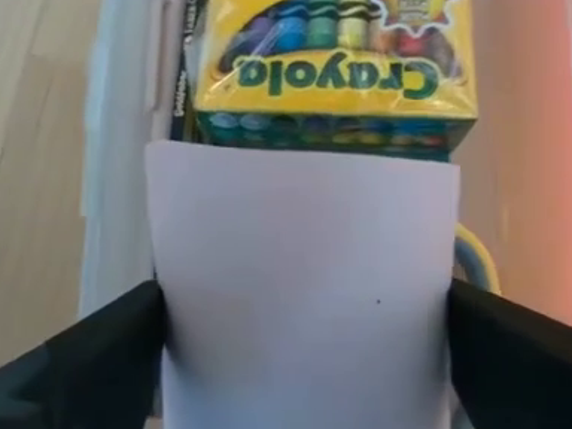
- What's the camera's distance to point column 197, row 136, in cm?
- About 13.7 cm
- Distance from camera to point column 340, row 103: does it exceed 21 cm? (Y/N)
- N
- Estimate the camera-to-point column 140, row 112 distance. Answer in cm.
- About 14.8 cm
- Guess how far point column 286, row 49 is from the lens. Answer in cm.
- About 12.5 cm
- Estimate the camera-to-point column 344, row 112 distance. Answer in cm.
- About 12.2 cm
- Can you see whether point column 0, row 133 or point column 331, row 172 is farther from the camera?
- Point column 0, row 133
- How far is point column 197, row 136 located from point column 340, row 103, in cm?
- About 4.2 cm
